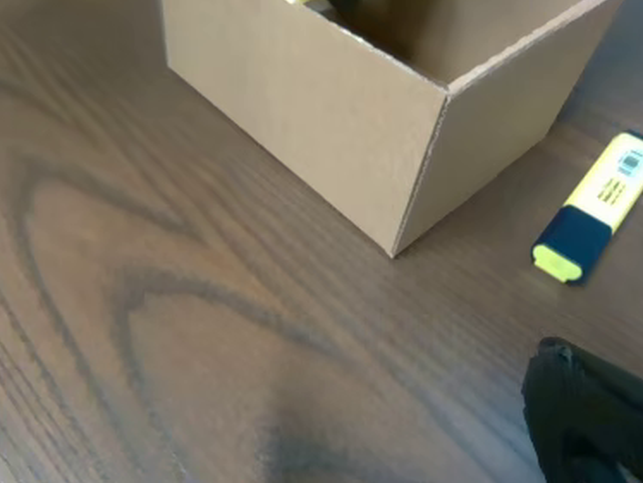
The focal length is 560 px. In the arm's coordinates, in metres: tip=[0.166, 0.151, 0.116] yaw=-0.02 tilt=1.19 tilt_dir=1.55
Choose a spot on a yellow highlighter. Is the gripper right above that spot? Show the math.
Yellow highlighter: at (573, 241)
Going straight down, the gripper lands: below the image
Offset right in the image ≈ 0.148 m
Offset up in the image ≈ 0.117 m
Image right, in the arm's axes = (cos(yaw), sin(yaw)) = (cos(-0.02), sin(-0.02)) = (1.000, -0.020)
Image up, in the arm's axes = (-sin(yaw), cos(yaw)) = (0.020, 1.000)
Move = offset right · image right + offset up · image up = 0.148 · (1.000, -0.020) + 0.117 · (0.020, 1.000) = (0.150, 0.114) m
New position = tip + move = (0.166, 0.151) + (0.150, 0.114) = (0.316, 0.265) m
Length of the move = √(0.150² + 0.114²) = 0.188 m
Lined up (within 0.02 m)? 0.188 ≥ 0.02, so no
